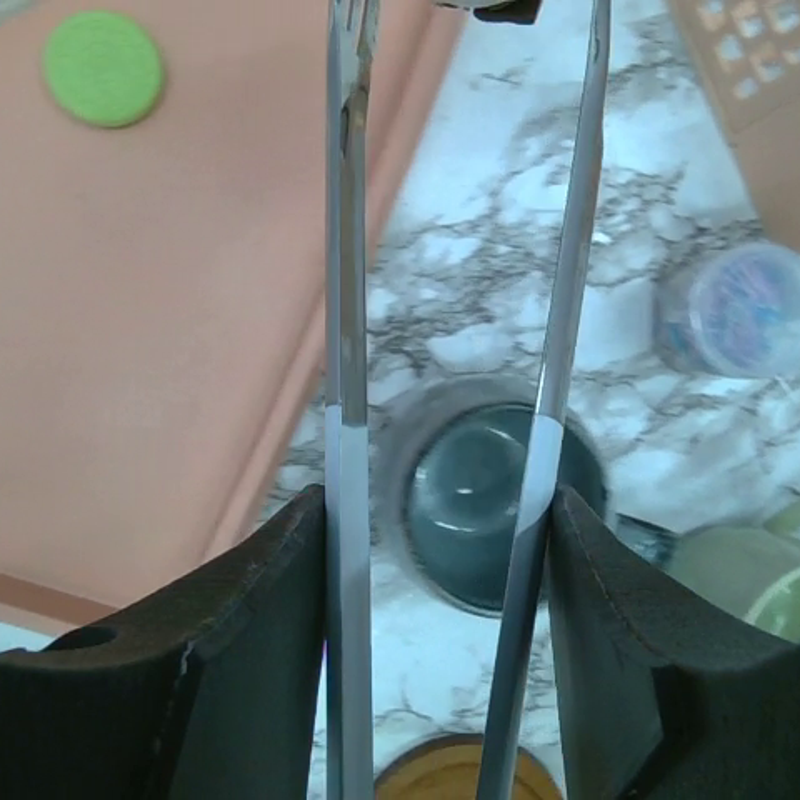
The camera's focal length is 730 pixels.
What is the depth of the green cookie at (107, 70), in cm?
27.8
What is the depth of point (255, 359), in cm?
31.2
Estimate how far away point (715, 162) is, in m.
0.358
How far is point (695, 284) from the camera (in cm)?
30.9
